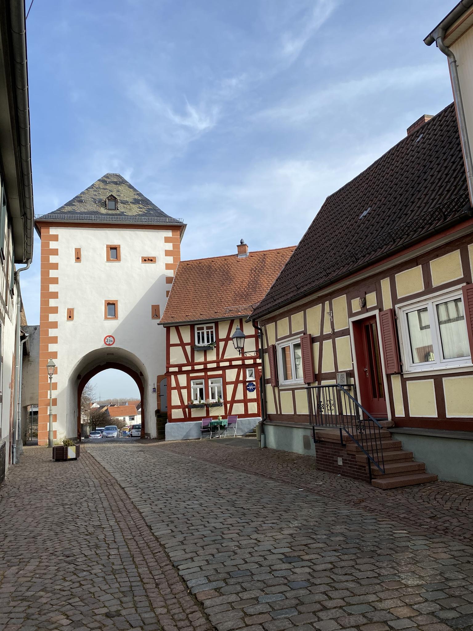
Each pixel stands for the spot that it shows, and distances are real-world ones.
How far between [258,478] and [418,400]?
301 cm

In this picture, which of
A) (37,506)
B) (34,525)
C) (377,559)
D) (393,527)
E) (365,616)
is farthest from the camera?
(37,506)

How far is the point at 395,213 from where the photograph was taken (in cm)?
969

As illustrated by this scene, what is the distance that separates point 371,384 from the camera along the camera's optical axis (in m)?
9.89

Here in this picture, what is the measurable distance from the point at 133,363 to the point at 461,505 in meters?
23.9

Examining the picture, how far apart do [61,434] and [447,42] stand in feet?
70.9

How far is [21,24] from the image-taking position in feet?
21.5

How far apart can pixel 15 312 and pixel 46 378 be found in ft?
29.1

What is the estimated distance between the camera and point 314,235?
14.0 metres

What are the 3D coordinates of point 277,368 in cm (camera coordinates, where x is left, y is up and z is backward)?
(-107, -136, -1352)

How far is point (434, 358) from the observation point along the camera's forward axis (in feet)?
26.5

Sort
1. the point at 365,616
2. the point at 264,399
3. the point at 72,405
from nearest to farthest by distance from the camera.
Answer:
the point at 365,616 → the point at 264,399 → the point at 72,405

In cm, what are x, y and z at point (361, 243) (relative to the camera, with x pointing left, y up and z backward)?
(-245, 141, -1029)

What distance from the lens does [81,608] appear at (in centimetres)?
379

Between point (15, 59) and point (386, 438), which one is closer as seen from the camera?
point (15, 59)

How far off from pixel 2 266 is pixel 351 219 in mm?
7850

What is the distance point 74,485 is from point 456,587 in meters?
7.64

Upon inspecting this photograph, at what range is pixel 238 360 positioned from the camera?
73.4ft

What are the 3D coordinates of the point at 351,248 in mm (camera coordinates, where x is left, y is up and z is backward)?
(-2332, 1355, -10672)

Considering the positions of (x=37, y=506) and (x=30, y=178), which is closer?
(x=37, y=506)

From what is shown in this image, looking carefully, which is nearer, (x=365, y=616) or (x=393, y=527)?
(x=365, y=616)

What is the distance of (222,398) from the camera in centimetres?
2238

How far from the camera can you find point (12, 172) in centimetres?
1032
